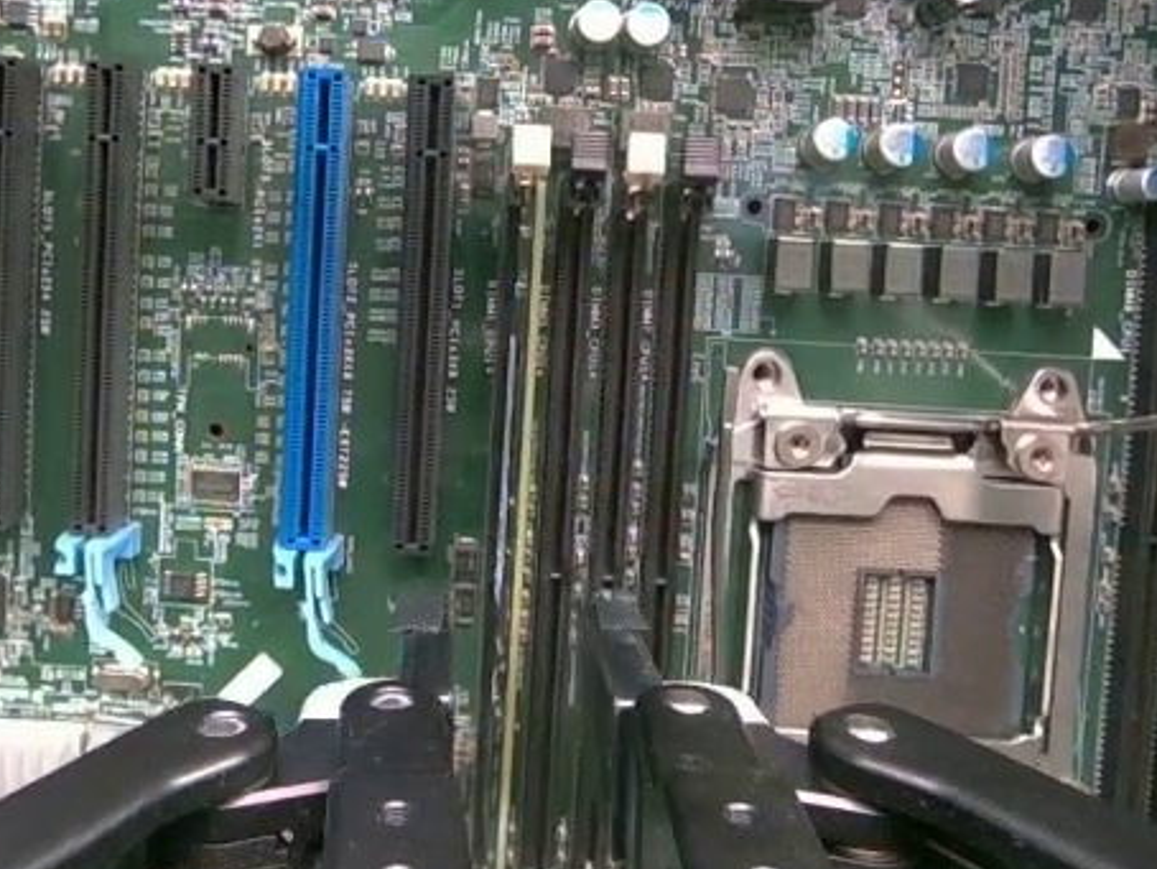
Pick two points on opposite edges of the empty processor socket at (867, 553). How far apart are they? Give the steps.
True size: about 7.3 cm
Endpoints: (722, 538), (1090, 577)
Apparent size = sqrt((1090 - 722)^2 + (577 - 538)^2) = 370 px
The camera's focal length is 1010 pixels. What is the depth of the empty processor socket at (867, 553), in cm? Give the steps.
Depth = focal length * true size / apparent size = 1010 * 7.3 / 370 = 19.9 cm
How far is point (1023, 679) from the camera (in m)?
0.195
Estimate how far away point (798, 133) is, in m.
0.194
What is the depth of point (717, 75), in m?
0.194
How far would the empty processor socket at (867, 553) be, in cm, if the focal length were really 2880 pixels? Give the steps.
Depth = focal length * true size / apparent size = 2880 * 7.3 / 370 = 56.8 cm
